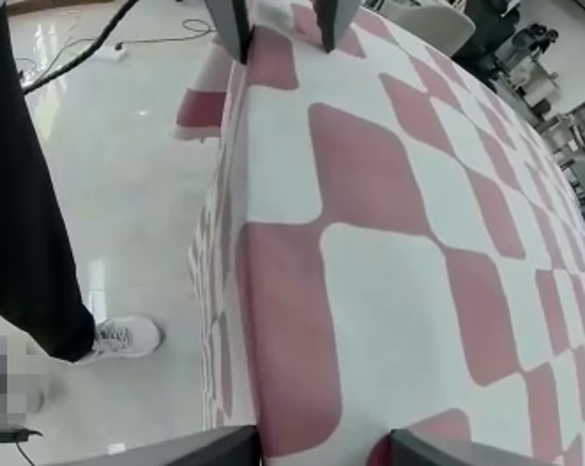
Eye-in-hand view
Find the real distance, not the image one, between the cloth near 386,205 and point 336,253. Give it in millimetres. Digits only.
47
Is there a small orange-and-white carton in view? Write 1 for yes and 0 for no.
0
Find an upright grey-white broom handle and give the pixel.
not found
